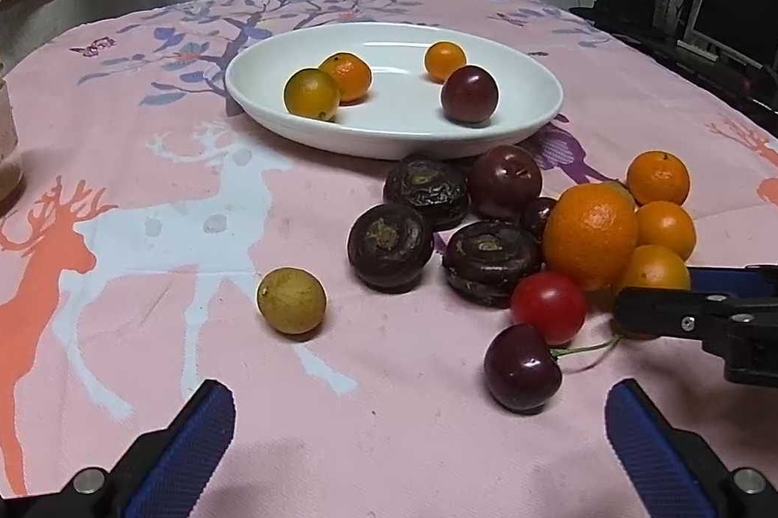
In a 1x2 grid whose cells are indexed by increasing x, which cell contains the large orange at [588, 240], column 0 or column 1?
column 1
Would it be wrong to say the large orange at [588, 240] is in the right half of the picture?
no
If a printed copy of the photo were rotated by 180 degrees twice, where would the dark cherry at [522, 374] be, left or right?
right
